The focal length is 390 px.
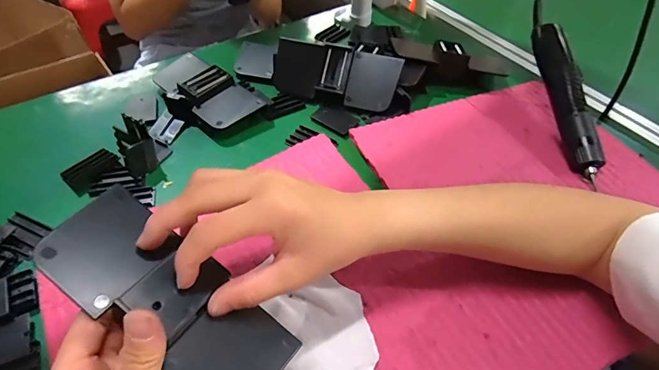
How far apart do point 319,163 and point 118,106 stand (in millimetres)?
270

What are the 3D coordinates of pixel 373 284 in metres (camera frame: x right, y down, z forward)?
(0.038, 0.087, 0.350)

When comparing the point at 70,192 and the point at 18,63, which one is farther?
the point at 18,63

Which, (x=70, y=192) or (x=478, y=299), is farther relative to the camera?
(x=70, y=192)

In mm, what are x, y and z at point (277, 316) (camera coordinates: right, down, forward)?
(-42, 106, 317)

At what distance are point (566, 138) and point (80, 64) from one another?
4.478ft

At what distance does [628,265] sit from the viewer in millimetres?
289

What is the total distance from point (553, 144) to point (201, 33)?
2.375ft

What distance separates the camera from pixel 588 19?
110.4 centimetres

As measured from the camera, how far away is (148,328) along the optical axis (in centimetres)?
19.9

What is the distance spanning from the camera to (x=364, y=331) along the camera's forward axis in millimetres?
322

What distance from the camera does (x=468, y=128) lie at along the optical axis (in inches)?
19.32

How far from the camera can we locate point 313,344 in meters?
0.312

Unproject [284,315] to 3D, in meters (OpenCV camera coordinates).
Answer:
(-0.037, 0.105, 0.319)

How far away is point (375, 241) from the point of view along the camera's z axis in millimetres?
264

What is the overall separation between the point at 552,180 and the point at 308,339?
323 millimetres

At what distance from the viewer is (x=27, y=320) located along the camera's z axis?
311 mm

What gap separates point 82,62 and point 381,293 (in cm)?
132.3

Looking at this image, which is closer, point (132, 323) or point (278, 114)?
point (132, 323)

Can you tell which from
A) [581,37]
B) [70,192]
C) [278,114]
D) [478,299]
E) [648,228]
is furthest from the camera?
[581,37]

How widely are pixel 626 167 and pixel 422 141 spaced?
8.91 inches

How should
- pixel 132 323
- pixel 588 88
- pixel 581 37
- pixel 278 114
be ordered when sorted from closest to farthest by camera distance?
1. pixel 132 323
2. pixel 278 114
3. pixel 588 88
4. pixel 581 37

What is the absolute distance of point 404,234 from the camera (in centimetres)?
27.3
